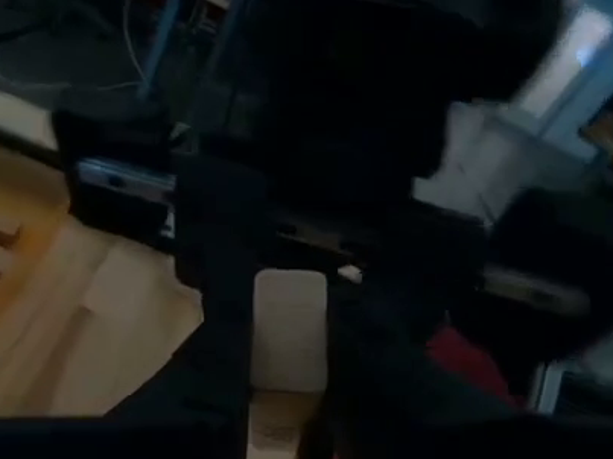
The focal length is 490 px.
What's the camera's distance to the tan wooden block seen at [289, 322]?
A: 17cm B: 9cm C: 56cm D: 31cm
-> B
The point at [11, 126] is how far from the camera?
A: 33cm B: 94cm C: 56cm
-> C
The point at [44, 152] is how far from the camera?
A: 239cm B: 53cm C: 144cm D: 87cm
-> B
